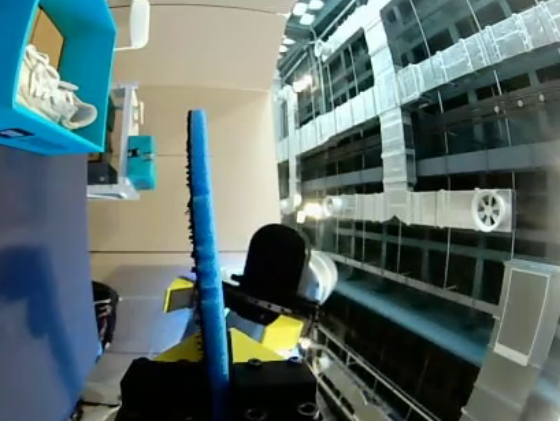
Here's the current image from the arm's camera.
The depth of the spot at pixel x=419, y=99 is 3789 millimeters.
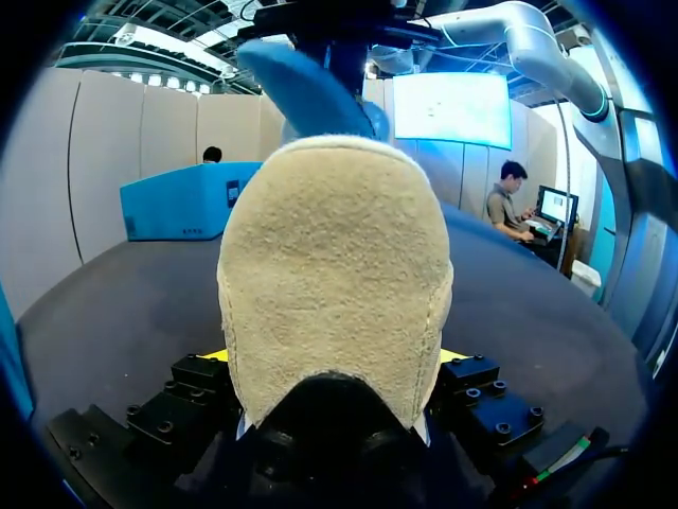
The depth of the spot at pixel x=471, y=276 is 250 millimeters.
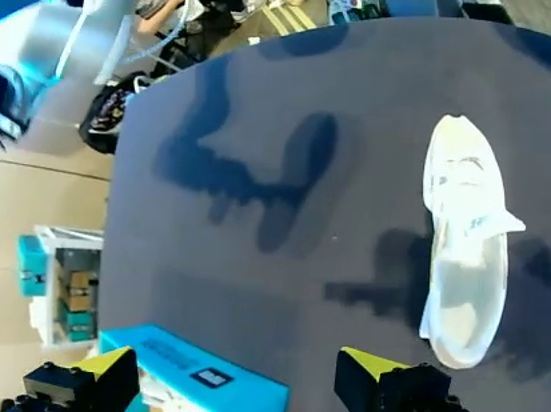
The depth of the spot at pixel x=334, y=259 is 391 millimeters.
